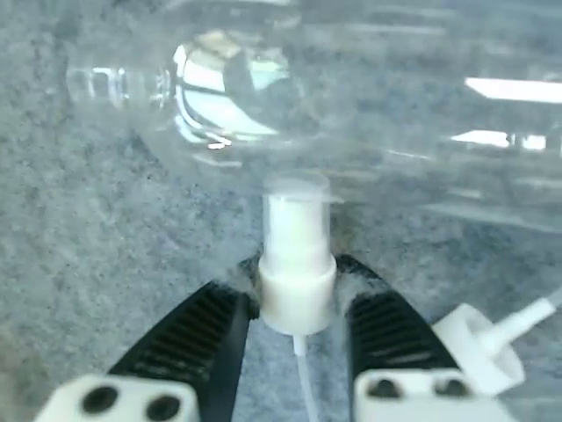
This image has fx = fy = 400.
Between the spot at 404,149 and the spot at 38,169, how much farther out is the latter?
31 millimetres.
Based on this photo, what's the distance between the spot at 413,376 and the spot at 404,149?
57 millimetres.
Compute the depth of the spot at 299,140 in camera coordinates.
106 millimetres.
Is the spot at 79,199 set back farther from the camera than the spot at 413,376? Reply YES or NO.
YES.
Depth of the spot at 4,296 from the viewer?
162 millimetres.
